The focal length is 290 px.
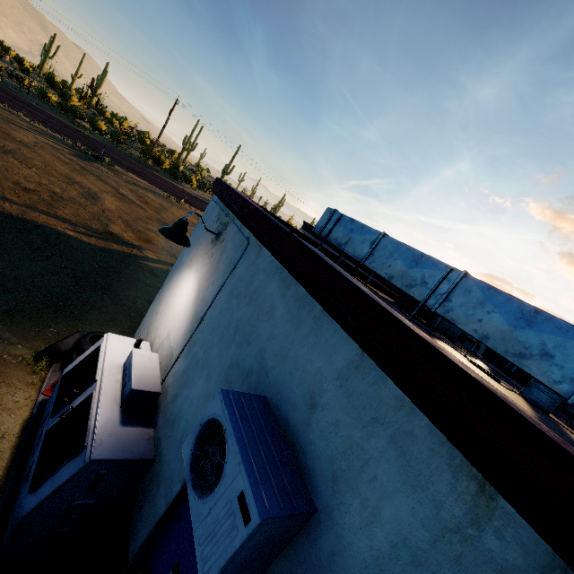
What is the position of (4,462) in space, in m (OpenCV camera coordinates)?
(-3.55, 2.21, 3.61)

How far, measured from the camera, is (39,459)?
3.08m

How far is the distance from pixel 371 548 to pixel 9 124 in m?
24.6

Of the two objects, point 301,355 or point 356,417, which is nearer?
point 356,417

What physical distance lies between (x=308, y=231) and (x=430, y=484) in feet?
69.4

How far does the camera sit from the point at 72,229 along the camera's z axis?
10258 millimetres

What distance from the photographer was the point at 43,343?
5465 millimetres

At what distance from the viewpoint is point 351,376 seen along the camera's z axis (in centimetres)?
167

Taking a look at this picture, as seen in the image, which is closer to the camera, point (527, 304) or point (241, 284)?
point (527, 304)

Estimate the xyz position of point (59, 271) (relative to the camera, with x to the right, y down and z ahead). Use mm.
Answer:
(-6198, -428, 7824)

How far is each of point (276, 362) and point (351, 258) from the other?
15.9 meters

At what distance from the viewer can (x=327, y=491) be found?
1527 mm

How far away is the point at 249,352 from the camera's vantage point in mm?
2506

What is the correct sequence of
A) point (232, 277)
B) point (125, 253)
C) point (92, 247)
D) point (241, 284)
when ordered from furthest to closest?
point (125, 253)
point (92, 247)
point (232, 277)
point (241, 284)

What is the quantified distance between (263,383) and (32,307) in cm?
657

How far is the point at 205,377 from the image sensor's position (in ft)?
9.61

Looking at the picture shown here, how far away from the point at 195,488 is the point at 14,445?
3.83 meters

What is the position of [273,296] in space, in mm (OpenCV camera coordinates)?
(-123, 84, 2549)

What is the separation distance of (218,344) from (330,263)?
153 cm

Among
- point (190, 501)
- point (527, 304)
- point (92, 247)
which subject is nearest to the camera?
point (190, 501)

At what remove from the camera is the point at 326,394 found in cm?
176

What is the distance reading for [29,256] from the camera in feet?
25.1

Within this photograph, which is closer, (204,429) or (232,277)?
(204,429)
